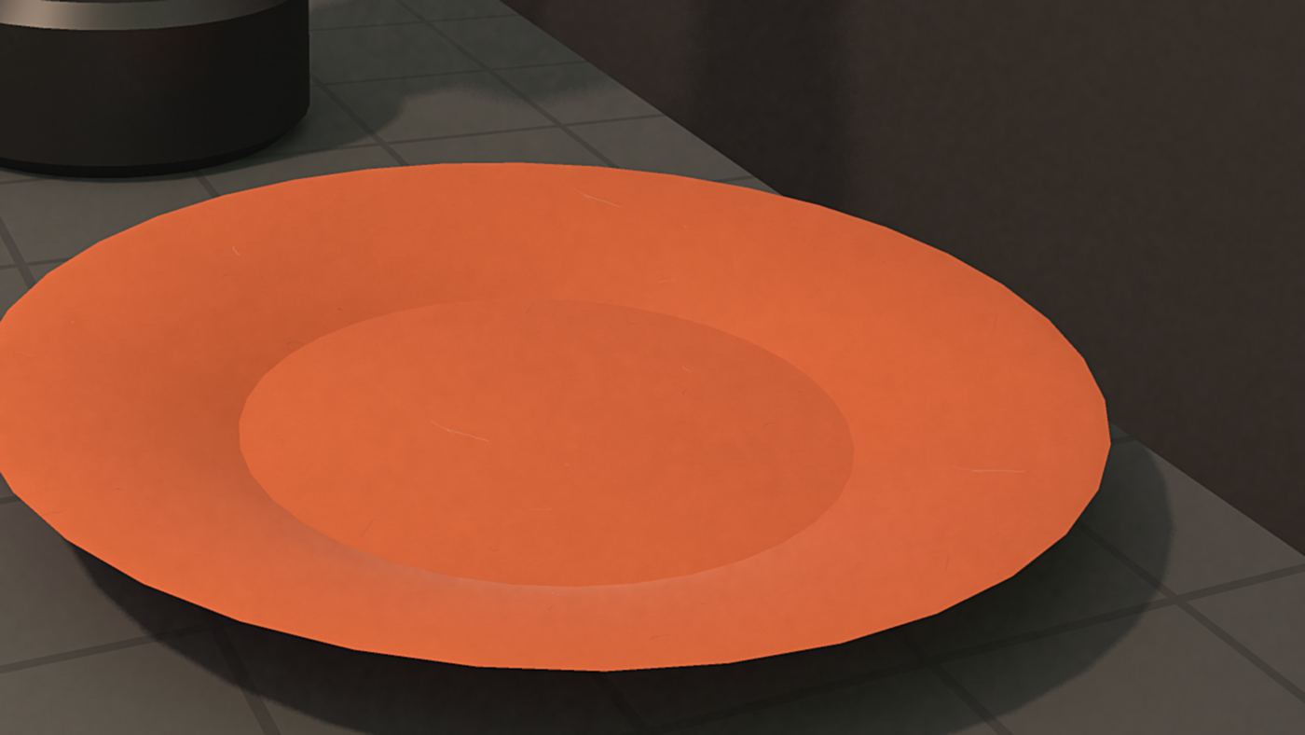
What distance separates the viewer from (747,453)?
0.295 meters

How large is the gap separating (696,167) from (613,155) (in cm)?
1.8

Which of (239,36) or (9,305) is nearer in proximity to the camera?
(9,305)

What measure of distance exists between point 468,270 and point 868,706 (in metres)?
0.127

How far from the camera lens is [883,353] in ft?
1.043

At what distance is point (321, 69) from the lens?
18.11 inches

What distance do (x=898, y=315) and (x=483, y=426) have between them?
73mm

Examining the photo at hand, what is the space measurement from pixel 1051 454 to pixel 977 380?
28 millimetres

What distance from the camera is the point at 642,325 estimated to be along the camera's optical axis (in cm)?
33.4

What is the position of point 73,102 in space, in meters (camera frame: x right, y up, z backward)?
(-0.110, 0.050, -0.379)

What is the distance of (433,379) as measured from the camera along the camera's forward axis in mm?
311

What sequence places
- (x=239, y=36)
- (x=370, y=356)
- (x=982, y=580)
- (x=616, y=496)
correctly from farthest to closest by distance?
1. (x=239, y=36)
2. (x=370, y=356)
3. (x=616, y=496)
4. (x=982, y=580)

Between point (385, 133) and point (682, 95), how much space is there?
22.0 centimetres

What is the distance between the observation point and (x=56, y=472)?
25.7 centimetres

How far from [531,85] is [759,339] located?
149 mm

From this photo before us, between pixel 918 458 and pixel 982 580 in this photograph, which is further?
pixel 918 458

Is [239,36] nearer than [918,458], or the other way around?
[918,458]

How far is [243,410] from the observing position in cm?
29.8

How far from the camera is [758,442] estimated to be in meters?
0.299

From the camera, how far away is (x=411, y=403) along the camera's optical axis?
30.3cm

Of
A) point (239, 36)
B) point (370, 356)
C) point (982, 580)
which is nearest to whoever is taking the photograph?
point (982, 580)

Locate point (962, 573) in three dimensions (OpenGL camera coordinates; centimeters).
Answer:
(3.8, -2.5, -24.7)

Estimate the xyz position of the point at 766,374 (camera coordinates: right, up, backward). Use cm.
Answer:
(1.8, -0.1, -32.0)
